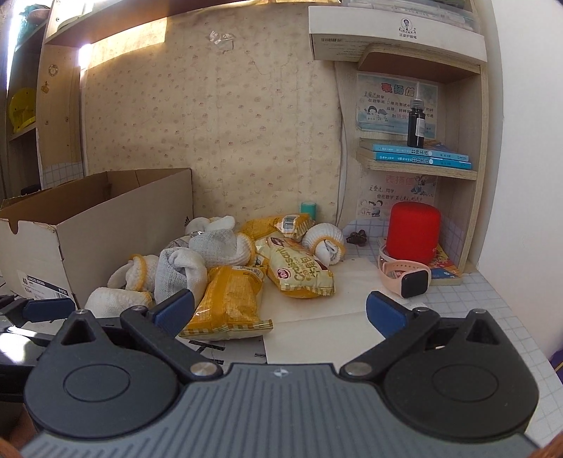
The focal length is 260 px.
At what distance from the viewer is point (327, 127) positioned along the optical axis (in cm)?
39.8

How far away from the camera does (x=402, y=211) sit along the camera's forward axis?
1.051ft

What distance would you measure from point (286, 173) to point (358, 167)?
0.398 feet

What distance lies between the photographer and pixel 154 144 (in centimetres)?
44.9

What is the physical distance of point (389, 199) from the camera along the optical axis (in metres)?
0.41

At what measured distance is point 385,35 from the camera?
21.3cm

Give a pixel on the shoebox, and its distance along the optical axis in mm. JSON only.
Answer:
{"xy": [95, 226], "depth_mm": 225}

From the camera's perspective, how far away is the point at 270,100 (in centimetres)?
39.5

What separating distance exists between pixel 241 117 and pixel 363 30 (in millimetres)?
255

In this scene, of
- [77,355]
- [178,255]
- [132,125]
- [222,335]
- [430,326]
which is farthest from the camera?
[132,125]

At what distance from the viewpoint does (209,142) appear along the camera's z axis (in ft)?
1.43

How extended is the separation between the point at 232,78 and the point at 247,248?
0.29 m

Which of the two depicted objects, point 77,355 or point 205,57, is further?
point 205,57

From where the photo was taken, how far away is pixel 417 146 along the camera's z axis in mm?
299

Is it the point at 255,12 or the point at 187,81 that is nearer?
the point at 255,12

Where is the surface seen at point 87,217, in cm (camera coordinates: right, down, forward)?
(-19.7, -1.2, 21.1)

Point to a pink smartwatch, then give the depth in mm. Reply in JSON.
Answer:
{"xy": [405, 277], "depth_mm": 270}

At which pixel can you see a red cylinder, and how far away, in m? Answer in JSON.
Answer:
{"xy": [413, 233], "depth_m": 0.312}

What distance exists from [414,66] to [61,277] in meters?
0.48

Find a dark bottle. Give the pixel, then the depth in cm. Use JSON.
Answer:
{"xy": [416, 123], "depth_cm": 28.7}

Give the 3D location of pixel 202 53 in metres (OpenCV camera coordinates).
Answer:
(-0.141, -0.312, 0.374)

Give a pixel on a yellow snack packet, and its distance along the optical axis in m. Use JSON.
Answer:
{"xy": [231, 299], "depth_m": 0.217}
